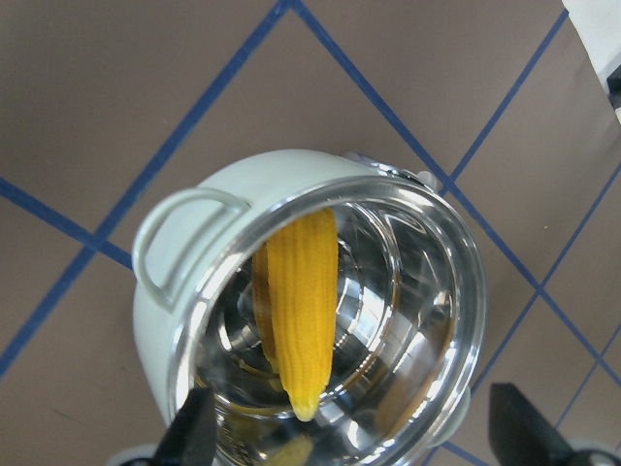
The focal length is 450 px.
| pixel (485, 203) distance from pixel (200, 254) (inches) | 14.6 |
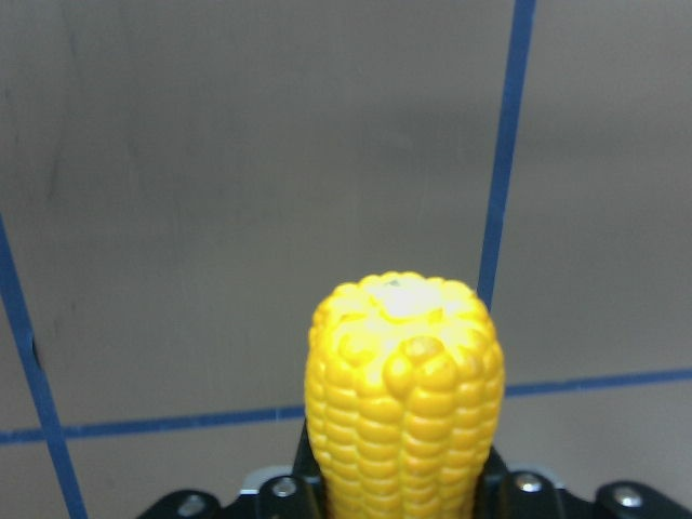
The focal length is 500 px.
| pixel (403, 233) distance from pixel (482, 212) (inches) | 1.6 |
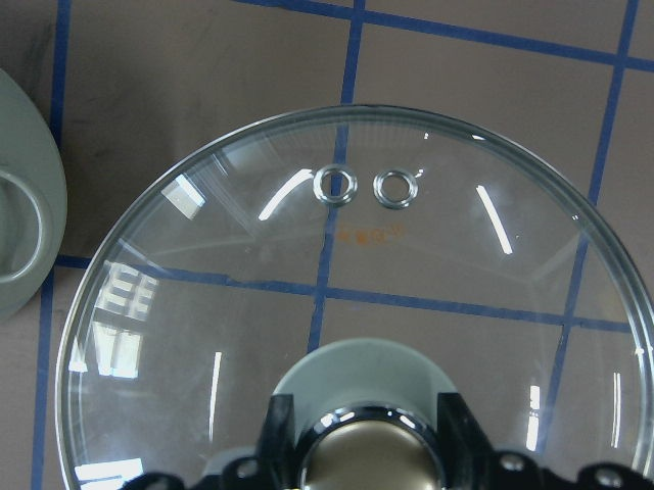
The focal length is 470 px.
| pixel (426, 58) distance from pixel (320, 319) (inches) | 9.5 |
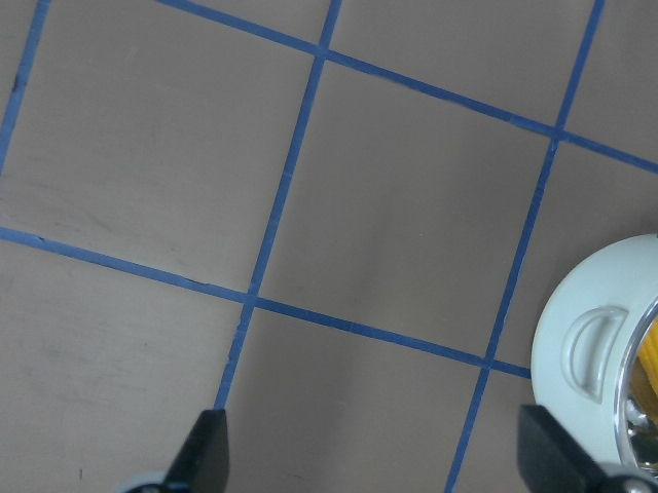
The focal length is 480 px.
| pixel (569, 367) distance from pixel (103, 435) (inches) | 16.2 |
